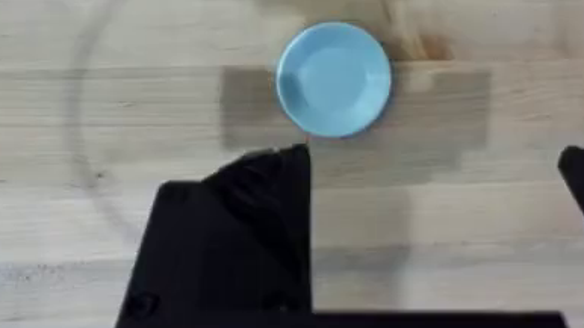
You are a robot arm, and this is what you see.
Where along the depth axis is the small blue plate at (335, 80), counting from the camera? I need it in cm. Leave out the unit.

38.7

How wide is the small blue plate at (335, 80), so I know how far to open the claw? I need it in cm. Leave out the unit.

8.2

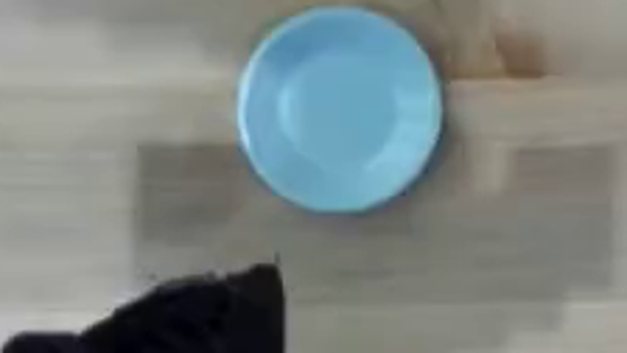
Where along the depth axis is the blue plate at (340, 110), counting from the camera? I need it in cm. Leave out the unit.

40.2

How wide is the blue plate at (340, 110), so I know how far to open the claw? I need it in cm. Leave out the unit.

8.1

